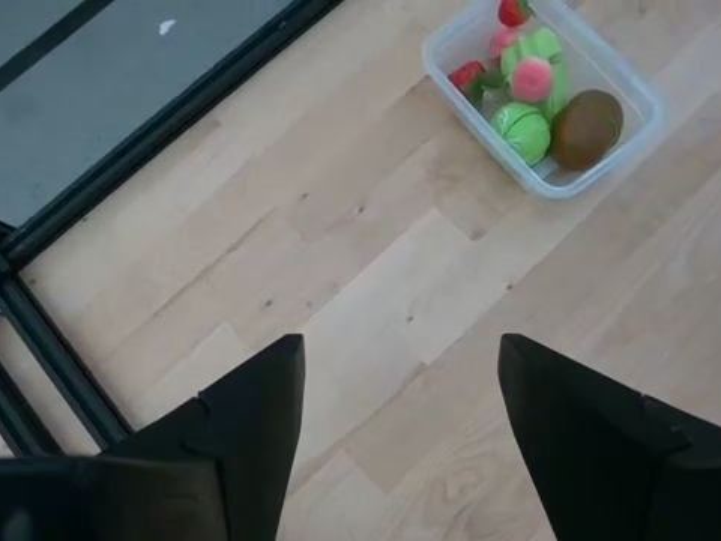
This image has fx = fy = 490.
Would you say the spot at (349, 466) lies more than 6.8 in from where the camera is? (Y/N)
Y

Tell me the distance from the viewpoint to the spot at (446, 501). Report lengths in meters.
About 0.362 m

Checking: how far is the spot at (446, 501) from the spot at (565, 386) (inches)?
About 12.8 in

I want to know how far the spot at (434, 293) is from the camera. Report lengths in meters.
About 0.396 m

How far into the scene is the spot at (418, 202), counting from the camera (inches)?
About 16.3 in

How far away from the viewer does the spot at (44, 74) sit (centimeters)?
About 146.0 cm

